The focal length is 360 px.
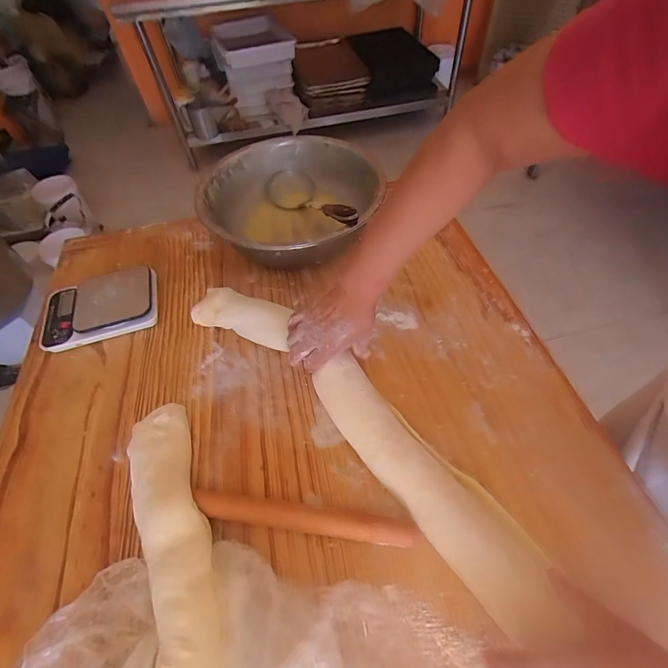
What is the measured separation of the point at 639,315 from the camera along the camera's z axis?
1253 millimetres

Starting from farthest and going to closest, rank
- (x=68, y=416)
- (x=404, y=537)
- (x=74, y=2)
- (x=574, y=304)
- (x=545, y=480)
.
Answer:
(x=74, y=2) → (x=574, y=304) → (x=68, y=416) → (x=545, y=480) → (x=404, y=537)

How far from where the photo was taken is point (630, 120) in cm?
28.0

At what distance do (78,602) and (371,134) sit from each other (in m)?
1.654

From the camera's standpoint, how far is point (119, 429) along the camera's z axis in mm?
494

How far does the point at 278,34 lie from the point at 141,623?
1.477 meters

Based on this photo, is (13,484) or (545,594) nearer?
(545,594)

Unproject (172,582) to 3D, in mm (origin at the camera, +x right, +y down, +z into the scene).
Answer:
(-158, 244, 349)

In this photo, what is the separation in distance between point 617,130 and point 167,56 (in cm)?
151.0

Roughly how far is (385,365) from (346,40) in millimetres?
1266

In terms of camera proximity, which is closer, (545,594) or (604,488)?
(545,594)

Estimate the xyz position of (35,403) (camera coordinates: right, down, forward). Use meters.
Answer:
(-0.430, 0.099, 0.512)

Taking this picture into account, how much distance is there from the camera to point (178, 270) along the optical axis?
2.192 feet

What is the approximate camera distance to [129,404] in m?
0.515

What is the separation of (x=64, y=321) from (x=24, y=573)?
353 mm

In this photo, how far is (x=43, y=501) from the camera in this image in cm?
43.0

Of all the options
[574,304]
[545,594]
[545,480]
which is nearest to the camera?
[545,594]

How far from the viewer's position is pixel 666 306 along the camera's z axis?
3.978 feet

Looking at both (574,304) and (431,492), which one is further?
(574,304)

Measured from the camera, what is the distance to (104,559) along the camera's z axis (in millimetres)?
397

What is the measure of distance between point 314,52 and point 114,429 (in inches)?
54.17

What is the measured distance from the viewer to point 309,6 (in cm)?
97.0

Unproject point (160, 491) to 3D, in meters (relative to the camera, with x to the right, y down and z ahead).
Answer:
(-0.198, 0.180, 0.408)
